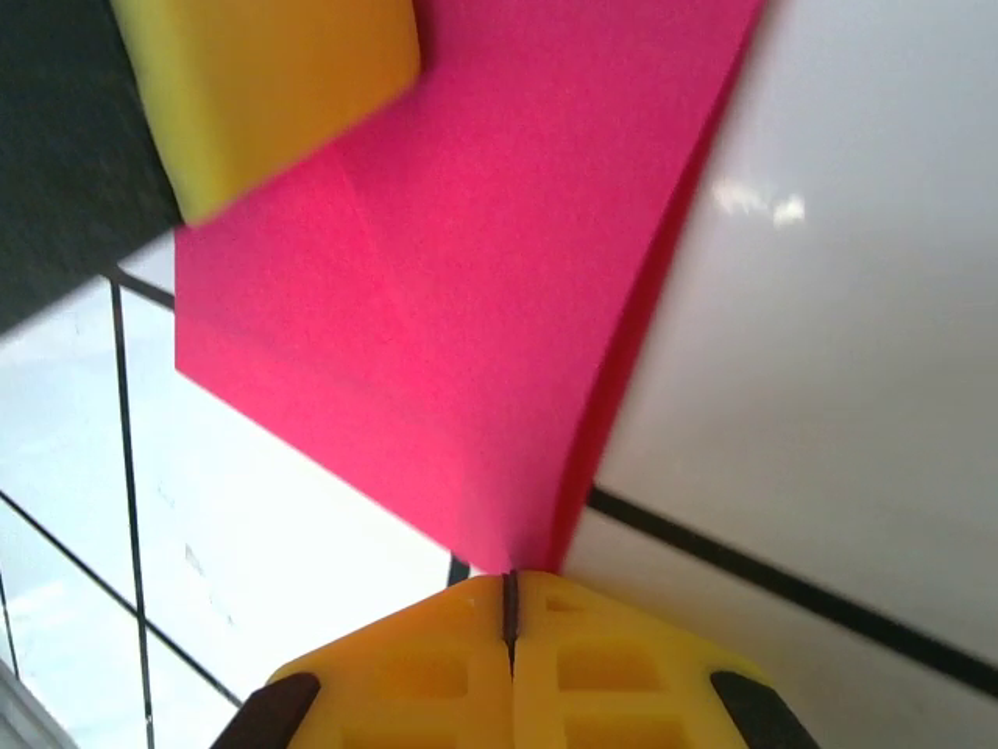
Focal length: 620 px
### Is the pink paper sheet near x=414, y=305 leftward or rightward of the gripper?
Left, that's it.

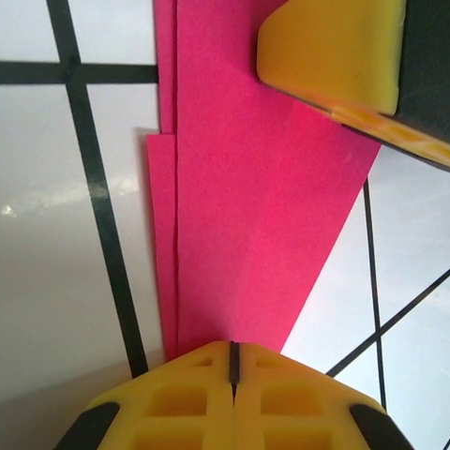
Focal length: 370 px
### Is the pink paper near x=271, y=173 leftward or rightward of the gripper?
Right, that's it.

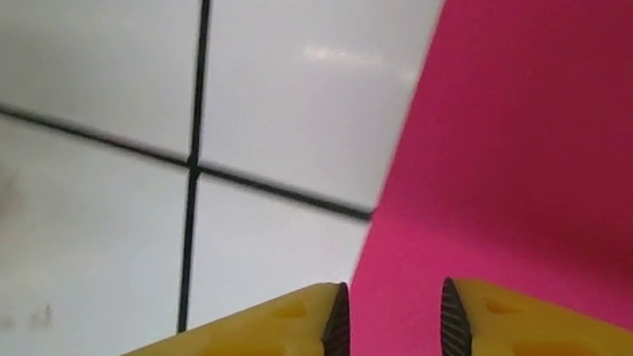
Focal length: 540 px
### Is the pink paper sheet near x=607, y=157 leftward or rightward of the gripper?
Right, that's it.

